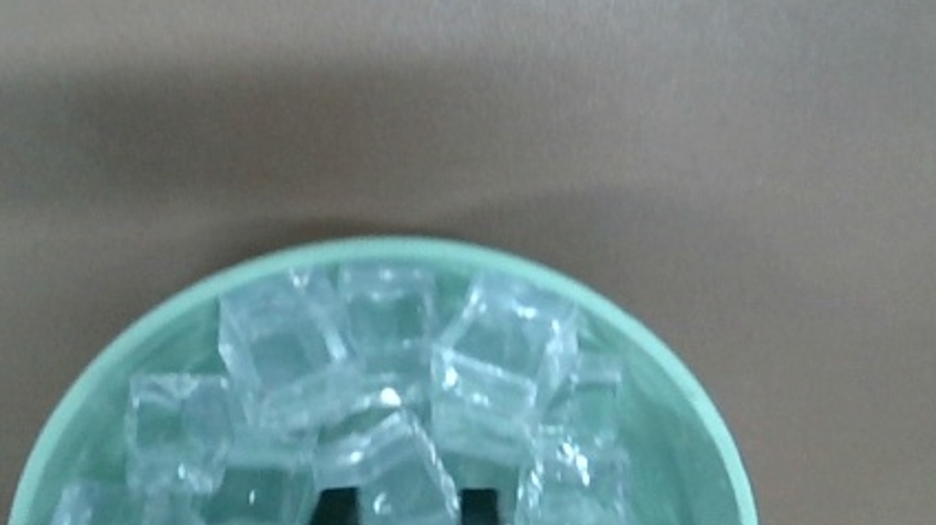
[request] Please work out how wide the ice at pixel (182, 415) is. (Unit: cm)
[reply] About 1.9 centimetres
